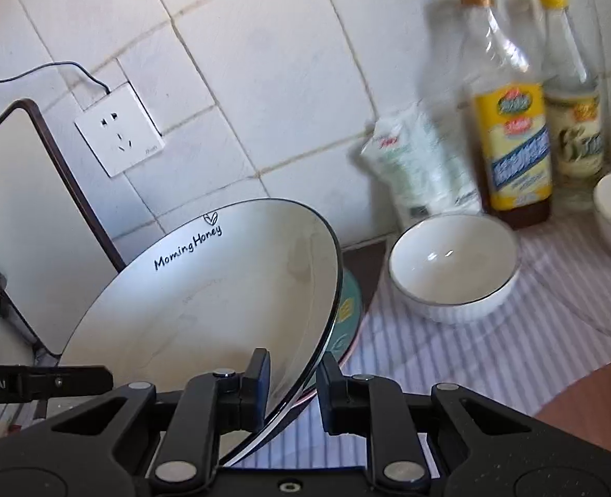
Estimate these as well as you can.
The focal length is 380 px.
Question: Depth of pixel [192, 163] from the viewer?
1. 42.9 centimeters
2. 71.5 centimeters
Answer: 1

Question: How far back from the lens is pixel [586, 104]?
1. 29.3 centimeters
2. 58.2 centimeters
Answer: 1

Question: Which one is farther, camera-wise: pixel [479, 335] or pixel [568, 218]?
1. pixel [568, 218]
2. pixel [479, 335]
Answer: 1

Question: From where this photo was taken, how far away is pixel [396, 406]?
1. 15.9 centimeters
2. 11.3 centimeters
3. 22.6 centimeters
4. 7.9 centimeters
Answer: 4

